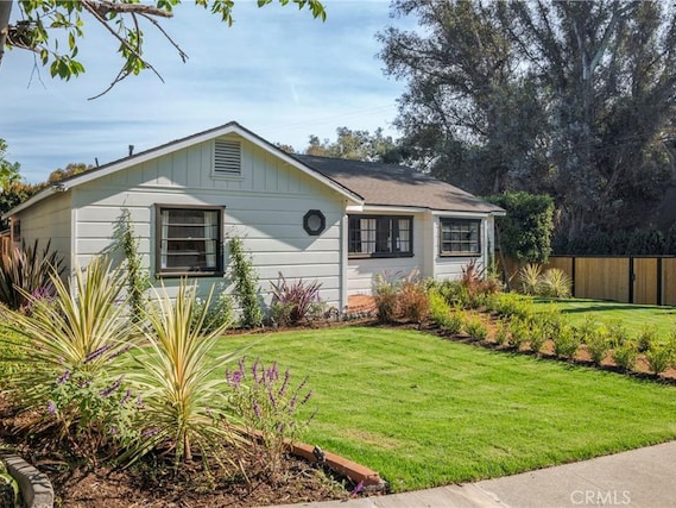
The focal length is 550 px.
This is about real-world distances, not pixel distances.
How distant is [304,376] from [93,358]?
3.45 m

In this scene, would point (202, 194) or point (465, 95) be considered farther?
point (465, 95)

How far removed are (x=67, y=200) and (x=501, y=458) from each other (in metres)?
8.77

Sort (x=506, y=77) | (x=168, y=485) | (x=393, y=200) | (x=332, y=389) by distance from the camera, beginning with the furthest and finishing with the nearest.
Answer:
(x=506, y=77), (x=393, y=200), (x=332, y=389), (x=168, y=485)

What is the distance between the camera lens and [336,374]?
7.36m

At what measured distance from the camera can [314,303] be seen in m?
11.9

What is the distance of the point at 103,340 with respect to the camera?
15.4ft

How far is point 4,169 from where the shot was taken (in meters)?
4.31

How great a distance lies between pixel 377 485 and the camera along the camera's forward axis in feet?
12.6

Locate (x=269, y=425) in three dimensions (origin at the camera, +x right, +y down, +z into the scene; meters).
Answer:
(-0.50, 1.24, 4.01)

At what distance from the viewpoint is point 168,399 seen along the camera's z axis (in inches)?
157

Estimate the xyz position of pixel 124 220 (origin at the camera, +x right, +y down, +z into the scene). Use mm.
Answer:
(-3838, -597, 9994)

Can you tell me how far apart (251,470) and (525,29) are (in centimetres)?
3079

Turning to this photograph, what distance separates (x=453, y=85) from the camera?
31.2 metres

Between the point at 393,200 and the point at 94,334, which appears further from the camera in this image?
the point at 393,200

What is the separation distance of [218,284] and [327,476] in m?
7.42

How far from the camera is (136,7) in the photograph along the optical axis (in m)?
3.91

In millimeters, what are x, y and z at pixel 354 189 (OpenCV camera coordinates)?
(481, -1851, 15939)

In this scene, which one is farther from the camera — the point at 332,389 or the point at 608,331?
the point at 608,331

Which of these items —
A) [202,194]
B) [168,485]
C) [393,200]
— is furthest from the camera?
[393,200]

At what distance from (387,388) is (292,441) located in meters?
2.60

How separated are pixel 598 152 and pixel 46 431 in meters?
27.7

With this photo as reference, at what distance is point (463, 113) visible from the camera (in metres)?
31.3
